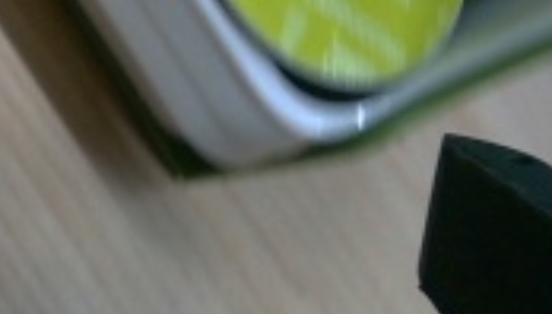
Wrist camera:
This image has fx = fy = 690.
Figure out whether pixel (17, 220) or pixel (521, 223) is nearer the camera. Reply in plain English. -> That would be pixel (521, 223).
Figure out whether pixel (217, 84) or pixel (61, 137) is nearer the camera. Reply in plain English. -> That would be pixel (217, 84).
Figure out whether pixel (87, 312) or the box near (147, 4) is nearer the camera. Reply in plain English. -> That would be the box near (147, 4).
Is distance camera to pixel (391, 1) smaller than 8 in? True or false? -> true
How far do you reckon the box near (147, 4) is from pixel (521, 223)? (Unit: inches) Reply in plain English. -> That's roughly 2.5 in.
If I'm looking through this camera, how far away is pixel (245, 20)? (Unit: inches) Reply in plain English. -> Estimated at 4.2 in.
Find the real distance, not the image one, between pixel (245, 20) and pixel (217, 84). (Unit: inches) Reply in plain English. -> That's roughly 0.5 in.
